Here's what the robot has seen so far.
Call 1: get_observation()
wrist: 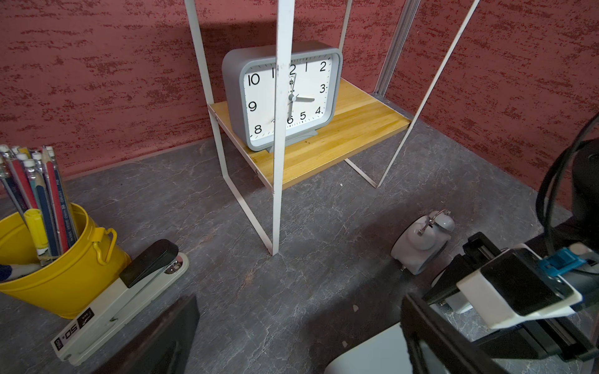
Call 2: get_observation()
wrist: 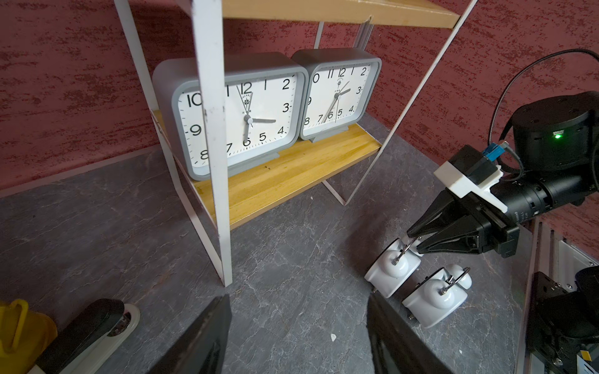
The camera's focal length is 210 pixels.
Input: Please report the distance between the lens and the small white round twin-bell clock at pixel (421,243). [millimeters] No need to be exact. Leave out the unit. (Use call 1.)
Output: 301
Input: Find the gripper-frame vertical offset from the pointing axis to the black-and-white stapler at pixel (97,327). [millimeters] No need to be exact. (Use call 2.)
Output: 133 down
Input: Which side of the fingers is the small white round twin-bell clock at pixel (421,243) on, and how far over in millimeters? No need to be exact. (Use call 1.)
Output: 178 right
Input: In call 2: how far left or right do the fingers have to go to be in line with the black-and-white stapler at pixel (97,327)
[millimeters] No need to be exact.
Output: 207 left
